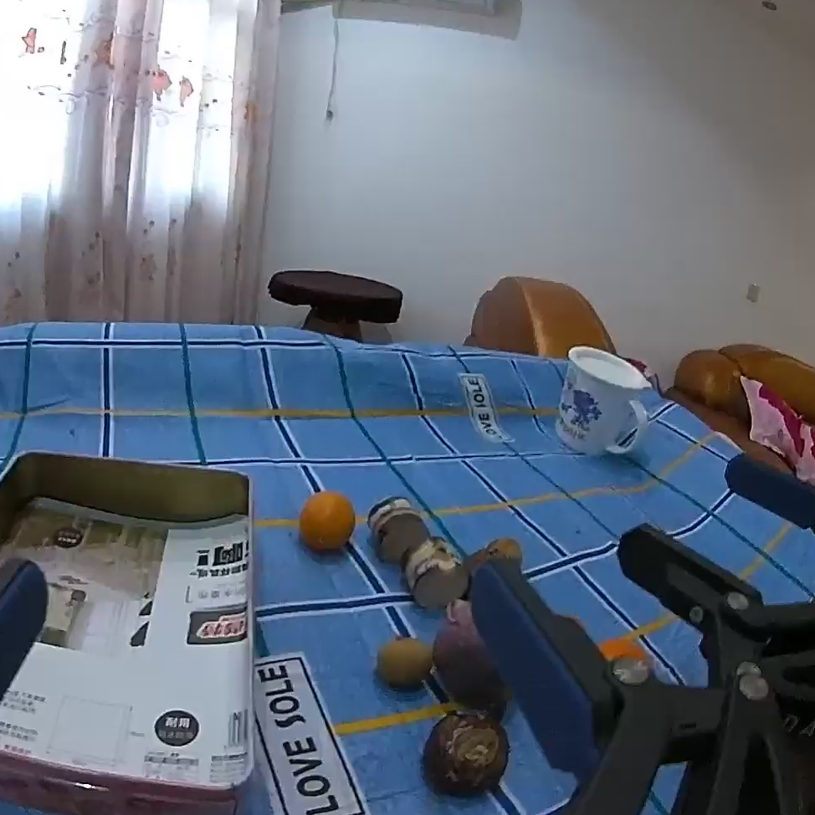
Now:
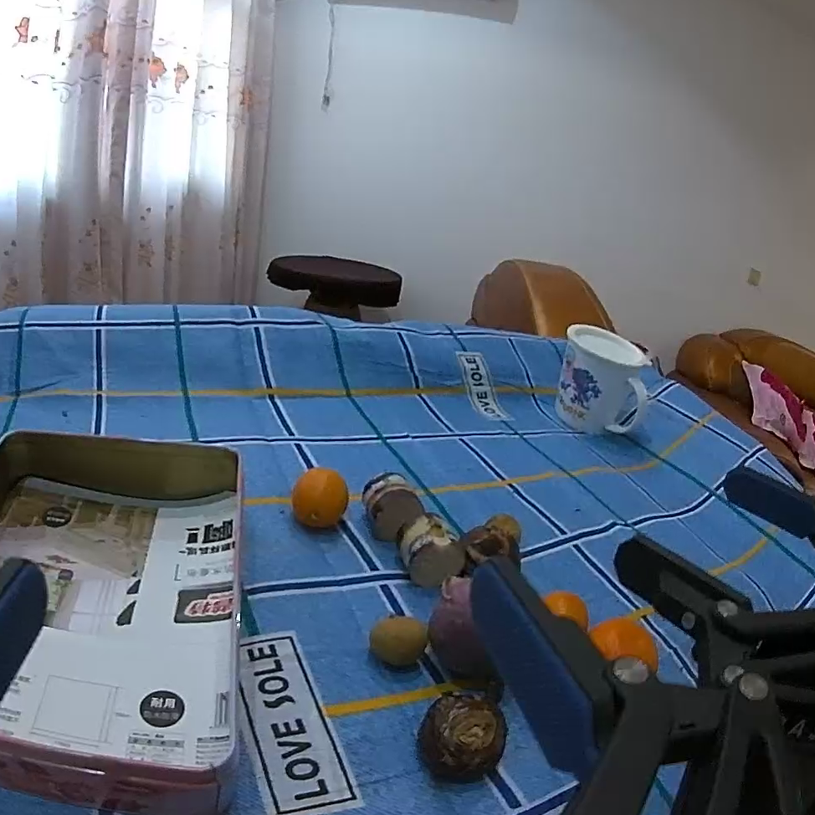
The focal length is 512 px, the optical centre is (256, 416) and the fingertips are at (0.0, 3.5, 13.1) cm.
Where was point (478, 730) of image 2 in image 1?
[482, 748]
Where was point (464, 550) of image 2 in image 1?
[468, 572]
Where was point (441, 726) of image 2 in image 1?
[446, 744]
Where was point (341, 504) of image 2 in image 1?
[348, 528]
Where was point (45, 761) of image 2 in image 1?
[62, 780]
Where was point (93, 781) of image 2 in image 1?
[111, 799]
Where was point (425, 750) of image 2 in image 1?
[430, 767]
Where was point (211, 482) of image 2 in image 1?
[220, 504]
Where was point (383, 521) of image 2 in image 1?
[389, 544]
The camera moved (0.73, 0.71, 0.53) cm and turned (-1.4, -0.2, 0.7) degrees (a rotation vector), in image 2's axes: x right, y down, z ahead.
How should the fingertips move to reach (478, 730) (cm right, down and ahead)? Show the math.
In image 1: (482, 748)
Lens distortion: too large to triangulate
Depth ≈ 15.9 cm
Right of the camera ≈ 8.7 cm
Down from the camera ≈ 12.3 cm
Offset = (right, down, depth) - fingertips = (8.7, 12.3, 15.9) - (0.0, 3.5, 13.1) = (8.7, 8.8, 2.8) cm
Between the fingers? no
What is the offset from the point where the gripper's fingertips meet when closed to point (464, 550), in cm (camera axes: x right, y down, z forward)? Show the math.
In image 1: (468, 572)
Lens distortion: too large to triangulate
Depth ≈ 27.0 cm
Right of the camera ≈ 12.0 cm
Down from the camera ≈ 7.6 cm
Offset = (right, down, depth) - fingertips = (12.0, 7.6, 27.0) - (0.0, 3.5, 13.1) = (12.0, 4.1, 13.9) cm
Between the fingers? no
